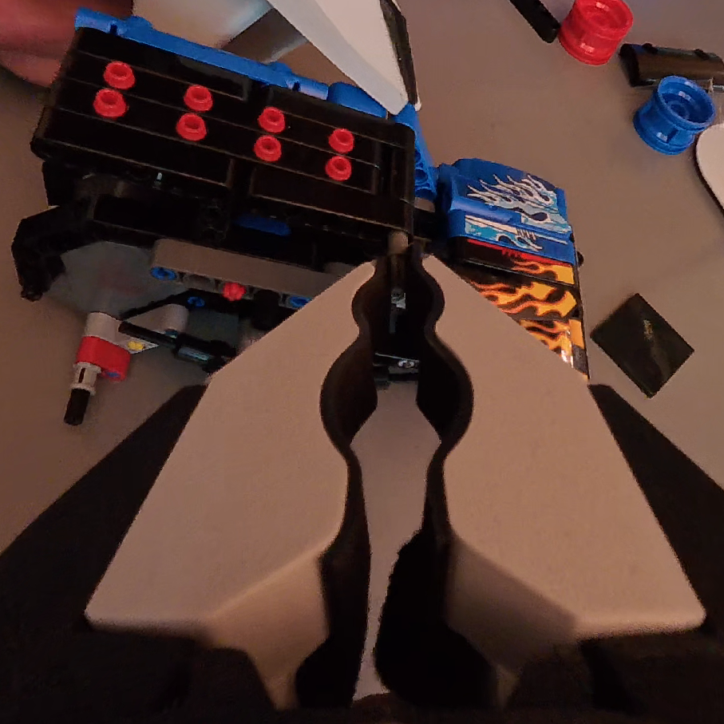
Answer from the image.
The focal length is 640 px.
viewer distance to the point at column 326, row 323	4 inches
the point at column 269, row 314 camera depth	6 inches
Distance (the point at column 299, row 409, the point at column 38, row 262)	4 inches
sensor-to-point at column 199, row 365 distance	8 inches
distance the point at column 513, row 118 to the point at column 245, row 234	7 inches
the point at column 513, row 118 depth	11 inches
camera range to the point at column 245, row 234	6 inches
